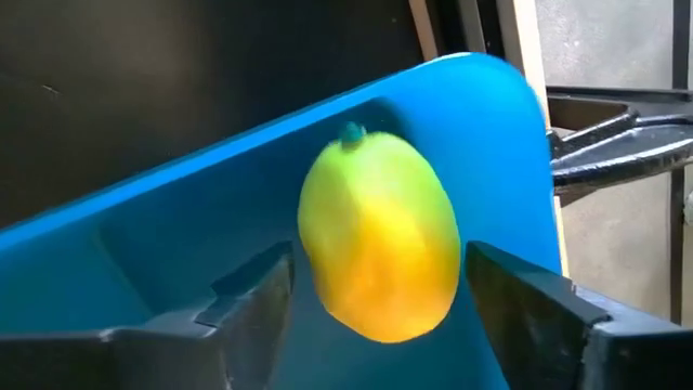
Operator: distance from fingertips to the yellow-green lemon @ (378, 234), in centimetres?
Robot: 2.1
